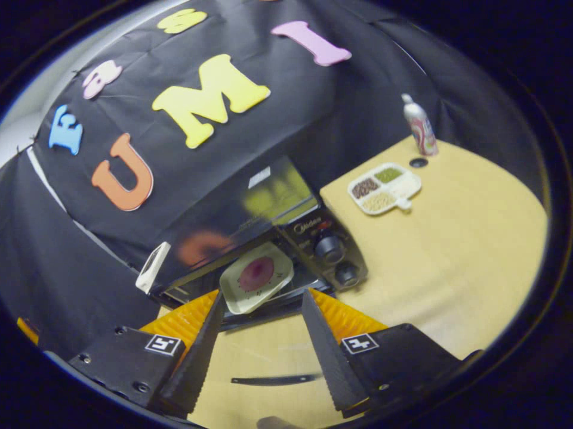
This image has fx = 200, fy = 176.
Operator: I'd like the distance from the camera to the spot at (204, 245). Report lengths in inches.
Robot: Roughly 10.3 in.
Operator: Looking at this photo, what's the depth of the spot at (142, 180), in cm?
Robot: It's roughly 55.6 cm from the lens.
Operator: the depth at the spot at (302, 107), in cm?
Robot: Around 50.6 cm.
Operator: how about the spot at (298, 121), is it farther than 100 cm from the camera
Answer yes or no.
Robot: No.
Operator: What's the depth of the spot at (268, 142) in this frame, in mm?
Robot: Depth: 563 mm.
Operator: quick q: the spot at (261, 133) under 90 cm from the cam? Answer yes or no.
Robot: Yes.
